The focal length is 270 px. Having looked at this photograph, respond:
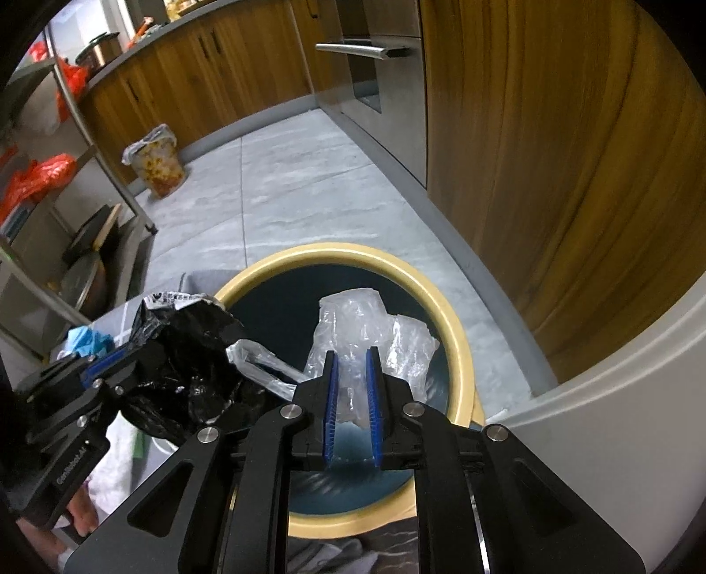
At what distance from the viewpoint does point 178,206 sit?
3.051 feet

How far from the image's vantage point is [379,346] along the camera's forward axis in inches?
5.27

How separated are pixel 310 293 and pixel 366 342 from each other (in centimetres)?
17.8

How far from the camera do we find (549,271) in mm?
267

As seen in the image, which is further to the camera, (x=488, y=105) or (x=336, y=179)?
(x=336, y=179)

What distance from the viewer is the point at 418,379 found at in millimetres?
130

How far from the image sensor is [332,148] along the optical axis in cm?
92.0

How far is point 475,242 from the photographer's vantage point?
0.424 m

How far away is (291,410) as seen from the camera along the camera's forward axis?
0.078 m

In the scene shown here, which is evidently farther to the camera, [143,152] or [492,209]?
[143,152]

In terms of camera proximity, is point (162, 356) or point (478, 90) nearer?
point (162, 356)

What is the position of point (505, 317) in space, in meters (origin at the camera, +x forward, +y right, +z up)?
(0.417, 0.267, -0.046)

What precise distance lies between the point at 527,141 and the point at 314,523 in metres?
0.399

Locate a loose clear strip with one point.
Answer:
[264, 368]

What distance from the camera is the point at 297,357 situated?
364 mm

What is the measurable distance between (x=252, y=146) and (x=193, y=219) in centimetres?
50.0

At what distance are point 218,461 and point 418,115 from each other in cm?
52.6

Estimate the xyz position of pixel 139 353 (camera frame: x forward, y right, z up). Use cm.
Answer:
(11.2, -11.7, -3.4)
